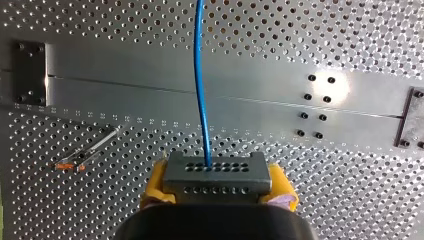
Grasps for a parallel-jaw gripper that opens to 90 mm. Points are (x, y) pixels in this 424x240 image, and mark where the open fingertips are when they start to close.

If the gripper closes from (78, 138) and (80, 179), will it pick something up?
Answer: Yes

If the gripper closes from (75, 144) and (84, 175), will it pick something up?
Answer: Yes

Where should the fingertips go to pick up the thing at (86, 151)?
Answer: [[46, 145], [107, 173]]

